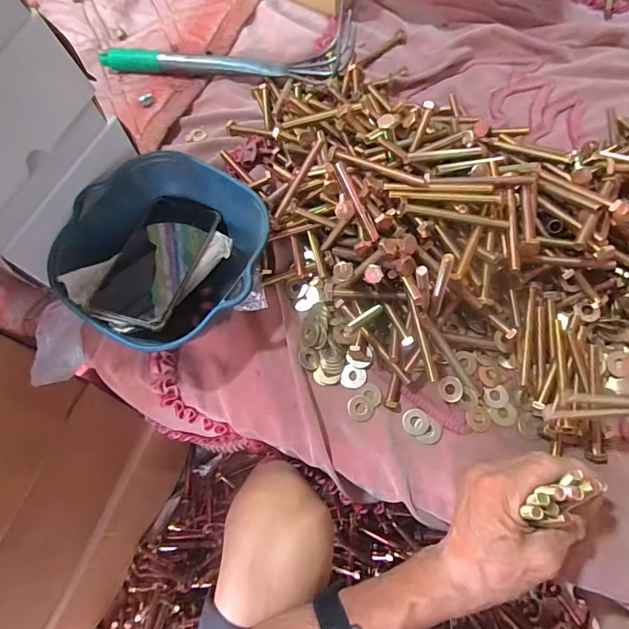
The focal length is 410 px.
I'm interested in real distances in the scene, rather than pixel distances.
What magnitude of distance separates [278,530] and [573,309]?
35.5 centimetres

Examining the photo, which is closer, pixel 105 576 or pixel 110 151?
pixel 110 151

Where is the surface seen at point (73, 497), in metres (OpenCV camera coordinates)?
(-0.313, 0.238, 0.539)

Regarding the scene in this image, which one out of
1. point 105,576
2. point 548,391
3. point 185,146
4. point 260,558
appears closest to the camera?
point 260,558

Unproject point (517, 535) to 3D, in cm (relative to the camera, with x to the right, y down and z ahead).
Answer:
(14.5, 15.8, 29.7)

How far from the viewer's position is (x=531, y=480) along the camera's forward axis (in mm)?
302

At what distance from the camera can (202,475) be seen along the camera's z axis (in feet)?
2.60

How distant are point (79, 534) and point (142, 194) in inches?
18.71

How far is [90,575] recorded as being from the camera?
2.041 ft

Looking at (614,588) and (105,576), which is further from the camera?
(105,576)

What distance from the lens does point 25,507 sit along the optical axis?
0.44m

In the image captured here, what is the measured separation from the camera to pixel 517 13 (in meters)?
0.61

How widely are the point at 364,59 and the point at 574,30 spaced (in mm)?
284

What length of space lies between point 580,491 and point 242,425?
11.14 inches

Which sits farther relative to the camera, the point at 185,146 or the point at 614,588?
the point at 185,146

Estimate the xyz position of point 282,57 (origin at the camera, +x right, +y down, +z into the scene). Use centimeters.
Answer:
(-4.5, -36.7, 59.3)

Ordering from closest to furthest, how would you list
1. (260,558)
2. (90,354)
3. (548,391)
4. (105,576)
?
(260,558), (548,391), (90,354), (105,576)

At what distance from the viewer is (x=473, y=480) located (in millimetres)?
324

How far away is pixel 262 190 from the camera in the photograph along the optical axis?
19.65 inches

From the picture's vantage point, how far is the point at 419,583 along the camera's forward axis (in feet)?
1.03

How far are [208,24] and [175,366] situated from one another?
51.1 cm

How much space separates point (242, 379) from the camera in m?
0.41

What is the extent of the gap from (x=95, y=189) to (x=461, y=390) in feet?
1.36
